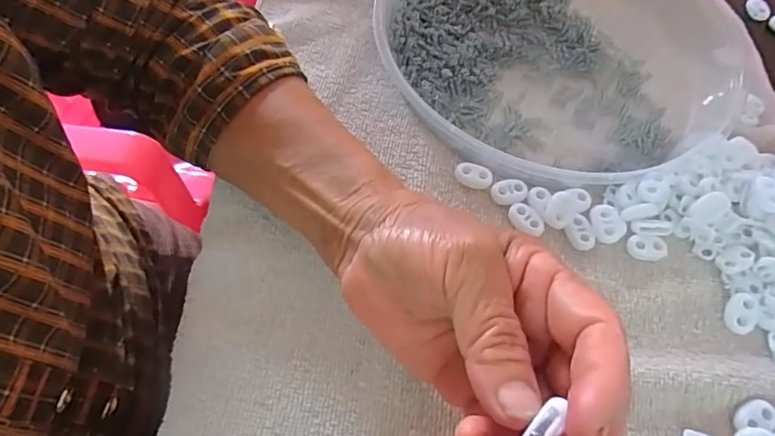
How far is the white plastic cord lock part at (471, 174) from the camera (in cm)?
31.4
